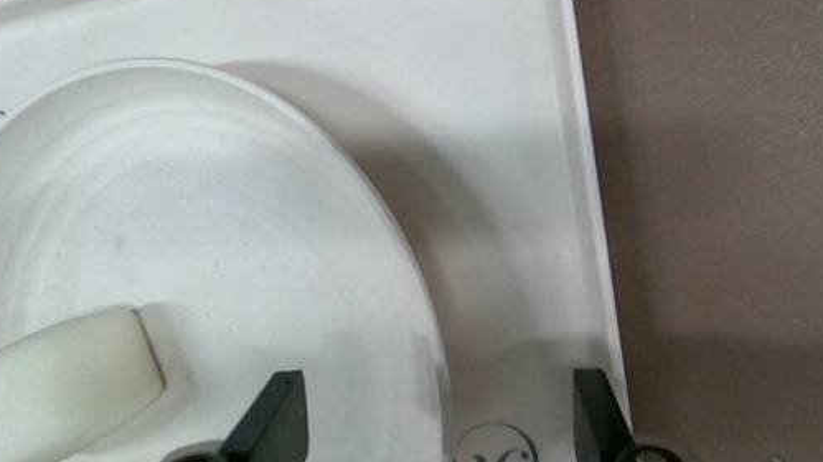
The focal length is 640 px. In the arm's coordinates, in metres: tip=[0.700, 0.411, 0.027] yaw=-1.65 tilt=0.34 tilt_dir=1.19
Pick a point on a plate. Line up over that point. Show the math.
Plate: pixel (159, 185)
Spot straight below the gripper: (469, 364)
Error right in the image ≈ -0.104 m
Error up in the image ≈ 0.052 m
Image right, in the arm's axes = (cos(yaw), sin(yaw)) = (cos(-1.65), sin(-1.65)) = (-0.079, -0.997)
Image up, in the arm's axes = (-sin(yaw), cos(yaw)) = (0.997, -0.079)
Move = error right · image right + error up · image up = -0.104 · (-0.079, -0.997) + 0.052 · (0.997, -0.079) = (0.060, 0.100) m
Target = tip + move = (0.700, 0.411) + (0.060, 0.100) = (0.760, 0.511) m
Distance to move = √(0.060² + 0.100²) = 0.117 m
Lined up before moving (within 0.02 m)? 0.117 ≥ 0.02, so no
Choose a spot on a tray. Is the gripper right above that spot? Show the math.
Tray: pixel (401, 7)
Spot straight below the gripper: (469, 364)
Error right in the image ≈ -0.019 m
Error up in the image ≈ 0.105 m
Image right, in the arm's axes = (cos(yaw), sin(yaw)) = (cos(-1.65), sin(-1.65)) = (-0.079, -0.997)
Image up, in the arm's axes = (-sin(yaw), cos(yaw)) = (0.997, -0.079)
Move = error right · image right + error up · image up = -0.019 · (-0.079, -0.997) + 0.105 · (0.997, -0.079) = (0.106, 0.011) m
Target = tip + move = (0.700, 0.411) + (0.106, 0.011) = (0.806, 0.422) m
Distance to move = √(0.106² + 0.011²) = 0.107 m
Lined up (within 0.02 m)? 0.107 ≥ 0.02, so no
